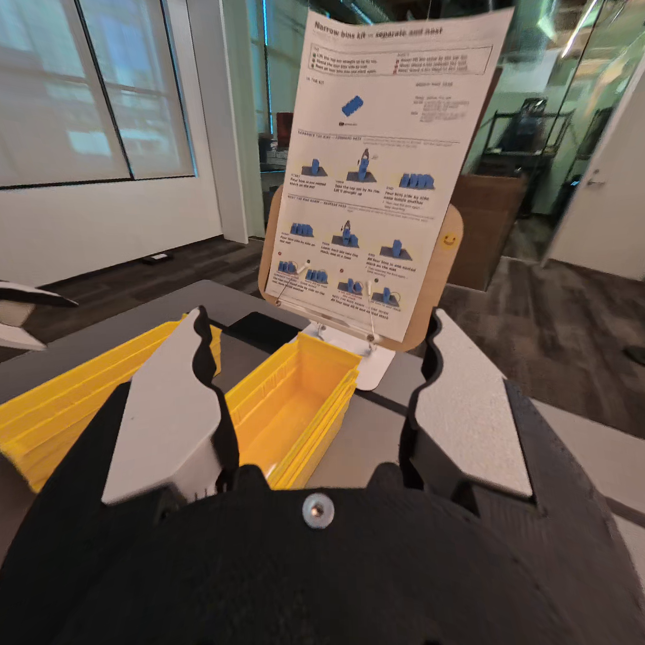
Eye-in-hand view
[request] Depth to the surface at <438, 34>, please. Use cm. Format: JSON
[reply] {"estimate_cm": 36.4}
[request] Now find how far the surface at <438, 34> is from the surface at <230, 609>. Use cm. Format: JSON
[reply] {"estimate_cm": 56.5}
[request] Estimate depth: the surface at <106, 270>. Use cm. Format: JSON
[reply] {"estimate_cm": 261.2}
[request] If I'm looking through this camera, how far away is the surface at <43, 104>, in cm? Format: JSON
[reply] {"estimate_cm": 198.9}
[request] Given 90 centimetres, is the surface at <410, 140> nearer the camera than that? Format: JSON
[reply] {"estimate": true}
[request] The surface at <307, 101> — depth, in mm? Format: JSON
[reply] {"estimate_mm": 444}
